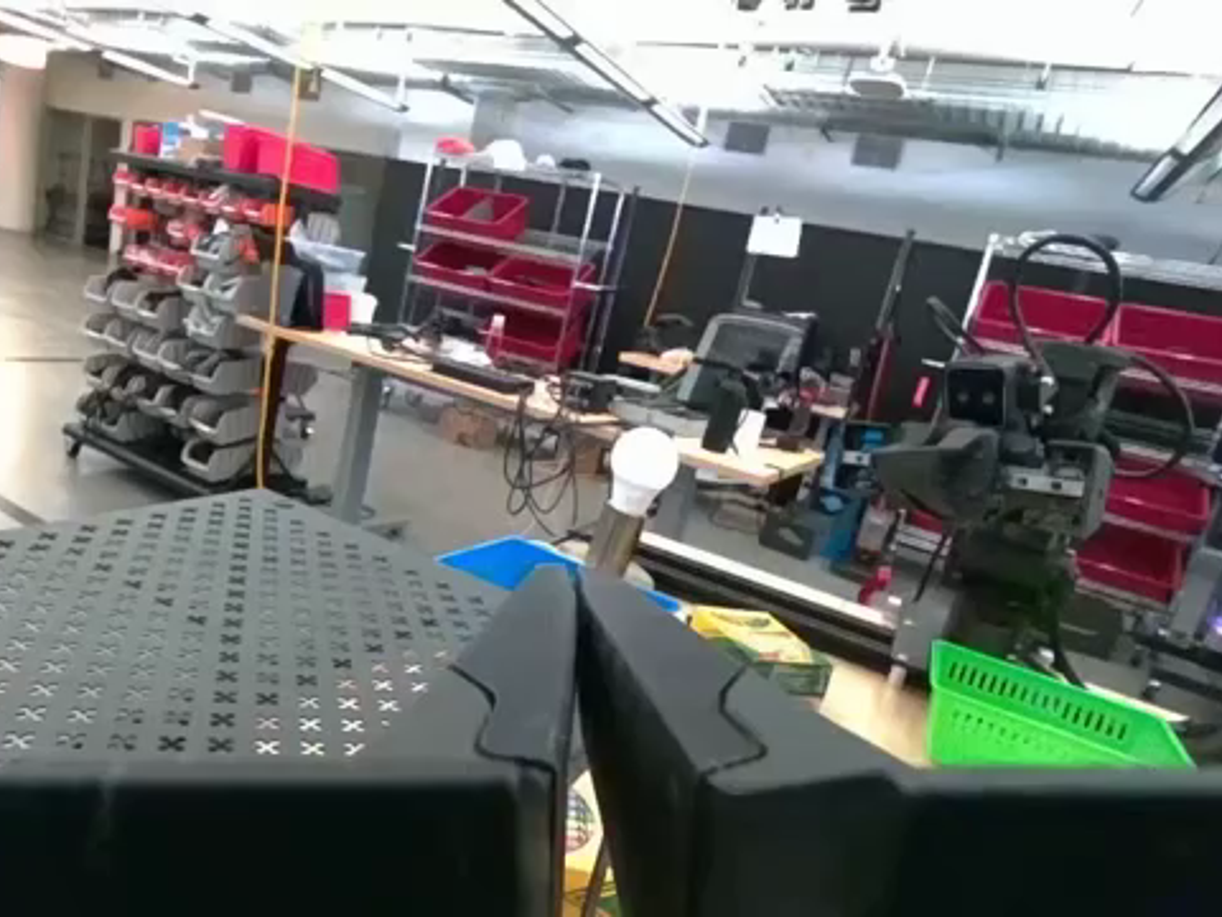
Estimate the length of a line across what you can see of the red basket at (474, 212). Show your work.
Actual size ≈ 59.5 cm
Opposite edges: (432, 204), (525, 220)
Size in the image = sqrt((525 - 432)^2 + (220 - 204)^2) = 94 px
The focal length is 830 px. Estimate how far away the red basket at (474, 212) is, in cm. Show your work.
Distance = focal length * actual size / size in the image = 830 * 59.5 / 94 = 525.4 cm
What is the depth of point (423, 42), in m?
5.031
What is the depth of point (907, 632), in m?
0.725
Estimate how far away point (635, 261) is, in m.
4.840
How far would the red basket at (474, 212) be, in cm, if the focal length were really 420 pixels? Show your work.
Distance = focal length * actual size / size in the image = 420 * 59.5 / 94 = 265.9 cm
